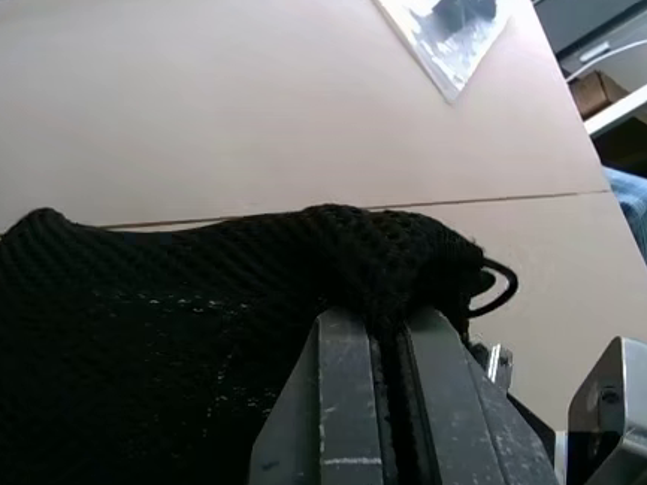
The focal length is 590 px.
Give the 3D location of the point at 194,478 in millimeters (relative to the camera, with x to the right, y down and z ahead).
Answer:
(-24, 44, 108)

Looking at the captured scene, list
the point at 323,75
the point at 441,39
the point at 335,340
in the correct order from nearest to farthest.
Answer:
the point at 335,340
the point at 323,75
the point at 441,39

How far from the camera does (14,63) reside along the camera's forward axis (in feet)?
0.766

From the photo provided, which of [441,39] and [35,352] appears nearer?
[35,352]

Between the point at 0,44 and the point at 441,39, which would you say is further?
the point at 441,39

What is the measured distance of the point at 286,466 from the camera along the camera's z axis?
2.42 inches

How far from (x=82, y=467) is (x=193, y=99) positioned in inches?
8.28

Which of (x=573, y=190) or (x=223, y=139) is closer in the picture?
(x=223, y=139)

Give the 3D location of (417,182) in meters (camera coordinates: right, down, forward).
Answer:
(0.063, -0.040, 0.396)

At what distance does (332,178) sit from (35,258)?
0.220 meters

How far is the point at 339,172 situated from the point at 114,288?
0.760ft

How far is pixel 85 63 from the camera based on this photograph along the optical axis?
0.256 m

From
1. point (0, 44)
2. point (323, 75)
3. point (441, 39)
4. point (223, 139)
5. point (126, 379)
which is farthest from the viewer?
point (441, 39)

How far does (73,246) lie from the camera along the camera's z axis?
135mm

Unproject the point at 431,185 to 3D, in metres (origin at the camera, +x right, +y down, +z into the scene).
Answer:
(0.074, -0.039, 0.406)

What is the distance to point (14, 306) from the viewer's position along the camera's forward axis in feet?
0.421

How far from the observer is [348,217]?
4.19 inches

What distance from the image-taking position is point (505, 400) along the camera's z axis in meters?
0.069

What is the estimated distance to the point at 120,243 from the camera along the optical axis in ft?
0.436

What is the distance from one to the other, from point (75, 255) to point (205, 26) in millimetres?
216

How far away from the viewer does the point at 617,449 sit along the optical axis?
0.158m

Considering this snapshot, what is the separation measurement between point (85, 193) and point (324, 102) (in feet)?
0.562
